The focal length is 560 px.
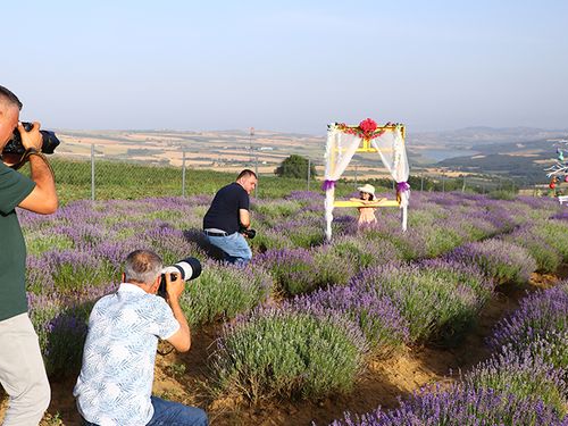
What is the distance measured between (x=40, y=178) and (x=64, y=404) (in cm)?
170

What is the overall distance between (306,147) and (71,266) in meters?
66.4

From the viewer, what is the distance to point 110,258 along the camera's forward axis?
5.66m

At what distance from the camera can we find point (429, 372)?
438 centimetres

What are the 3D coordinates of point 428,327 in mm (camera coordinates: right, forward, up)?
(1260, 4871, -999)

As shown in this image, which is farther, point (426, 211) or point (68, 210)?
point (426, 211)

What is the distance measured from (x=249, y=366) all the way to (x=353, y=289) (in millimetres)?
1749

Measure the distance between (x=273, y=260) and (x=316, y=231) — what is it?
2.53 metres

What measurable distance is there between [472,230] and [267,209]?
4146 millimetres

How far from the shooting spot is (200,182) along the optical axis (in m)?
23.6

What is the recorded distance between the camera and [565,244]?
9.36 meters

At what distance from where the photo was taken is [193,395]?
11.8 ft

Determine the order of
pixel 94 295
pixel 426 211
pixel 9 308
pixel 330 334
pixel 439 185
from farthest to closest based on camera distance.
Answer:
pixel 439 185, pixel 426 211, pixel 94 295, pixel 330 334, pixel 9 308

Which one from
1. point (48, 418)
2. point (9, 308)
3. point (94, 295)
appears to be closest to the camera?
point (9, 308)

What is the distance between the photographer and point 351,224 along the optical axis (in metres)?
9.24

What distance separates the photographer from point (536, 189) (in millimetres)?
29528

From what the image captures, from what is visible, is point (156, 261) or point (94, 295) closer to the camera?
point (156, 261)

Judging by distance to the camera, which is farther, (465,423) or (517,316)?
(517,316)

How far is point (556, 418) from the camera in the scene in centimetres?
255

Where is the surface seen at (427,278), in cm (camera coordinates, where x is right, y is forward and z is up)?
(139, 542, -64)

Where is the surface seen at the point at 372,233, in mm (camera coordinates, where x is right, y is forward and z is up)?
(1324, 8404, -308)

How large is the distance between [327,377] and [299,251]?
3.03 metres

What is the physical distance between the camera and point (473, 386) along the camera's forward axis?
2921mm
